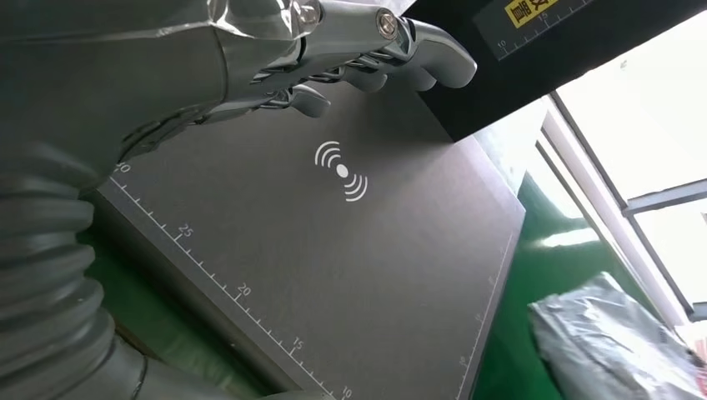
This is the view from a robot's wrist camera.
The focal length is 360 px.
- the spot at (112, 186) distance from the spot at (129, 170) (m): 0.013
- depth at the spot at (129, 170) (m): 0.193
- depth at the spot at (112, 186) (m): 0.185
